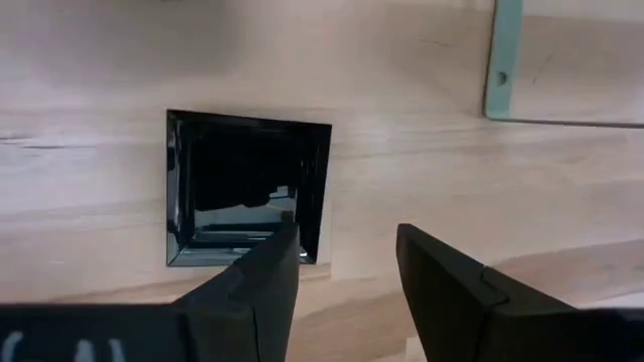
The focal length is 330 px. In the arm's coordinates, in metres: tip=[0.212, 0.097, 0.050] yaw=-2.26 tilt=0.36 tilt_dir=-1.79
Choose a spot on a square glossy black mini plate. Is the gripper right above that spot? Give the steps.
Square glossy black mini plate: pixel (247, 162)
Spot straight below the gripper: (311, 203)
Gap right in the picture ~ -0.029 m
Gap up in the picture ~ 0.021 m
Picture right, in the arm's axes = (cos(yaw), sin(yaw)) = (cos(-2.26), sin(-2.26)) = (-0.636, -0.772)
Picture up, in the arm's axes = (-sin(yaw), cos(yaw)) = (0.772, -0.636)
Move = gap right * picture right + gap up * picture up = -0.029 * (-0.636, -0.772) + 0.021 * (0.772, -0.636) = (0.035, 0.009) m
Goal = tip + move = (0.212, 0.097) + (0.035, 0.009) = (0.247, 0.106) m
Length of the move = sqrt(0.035**2 + 0.009**2) = 0.036 m
Lined up (within 0.02 m)? 0.036 >= 0.02, so no
